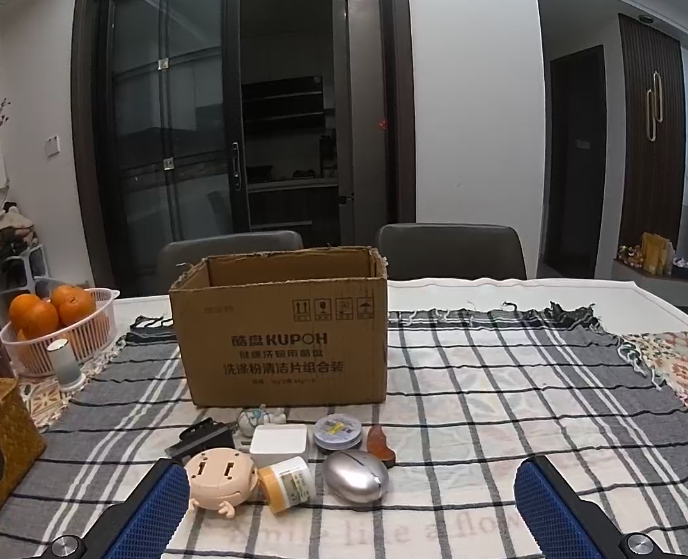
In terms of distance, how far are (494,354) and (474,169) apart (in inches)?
49.16

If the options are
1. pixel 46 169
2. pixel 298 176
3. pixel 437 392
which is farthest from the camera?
pixel 298 176

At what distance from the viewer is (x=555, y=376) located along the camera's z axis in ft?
1.54

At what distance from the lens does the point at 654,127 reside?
2.05 metres

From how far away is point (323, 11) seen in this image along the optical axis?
3.00 meters

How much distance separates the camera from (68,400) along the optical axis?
459 mm

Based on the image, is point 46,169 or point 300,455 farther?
point 46,169

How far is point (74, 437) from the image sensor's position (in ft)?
1.24

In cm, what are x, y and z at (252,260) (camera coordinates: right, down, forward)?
(-12.4, -2.8, 53.1)

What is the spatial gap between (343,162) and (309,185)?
68.69 inches

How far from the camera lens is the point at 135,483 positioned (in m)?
0.32

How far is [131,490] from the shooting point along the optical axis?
306mm

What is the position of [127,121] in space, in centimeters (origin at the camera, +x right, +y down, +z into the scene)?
(-103.5, -81.1, 160.6)

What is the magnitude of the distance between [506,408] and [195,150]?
1698 millimetres

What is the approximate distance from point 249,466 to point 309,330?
0.499ft

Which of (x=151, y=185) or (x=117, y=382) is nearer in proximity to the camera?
(x=117, y=382)

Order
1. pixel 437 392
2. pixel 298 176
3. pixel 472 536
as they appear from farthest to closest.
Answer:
1. pixel 298 176
2. pixel 437 392
3. pixel 472 536

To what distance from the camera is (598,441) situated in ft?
1.10

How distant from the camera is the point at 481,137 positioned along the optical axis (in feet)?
5.06

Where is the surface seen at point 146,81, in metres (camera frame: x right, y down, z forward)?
(-0.927, -0.988, 1.546)

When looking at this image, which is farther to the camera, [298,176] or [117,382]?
[298,176]

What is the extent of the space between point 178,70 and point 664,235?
3395 mm

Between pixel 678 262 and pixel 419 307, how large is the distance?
9.011 feet
